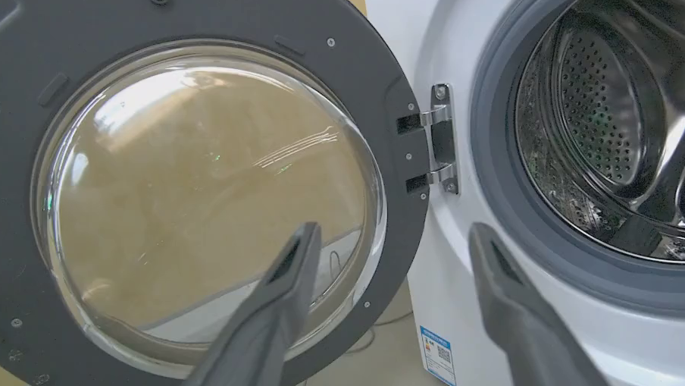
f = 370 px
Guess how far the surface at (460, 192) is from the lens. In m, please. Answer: 0.477 metres
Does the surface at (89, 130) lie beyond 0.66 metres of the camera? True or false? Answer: false
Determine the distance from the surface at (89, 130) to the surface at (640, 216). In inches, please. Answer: 31.7 inches
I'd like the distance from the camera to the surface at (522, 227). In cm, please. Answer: 42.1 centimetres
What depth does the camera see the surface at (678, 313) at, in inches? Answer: 12.0 inches
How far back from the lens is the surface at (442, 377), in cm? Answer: 64.7 centimetres
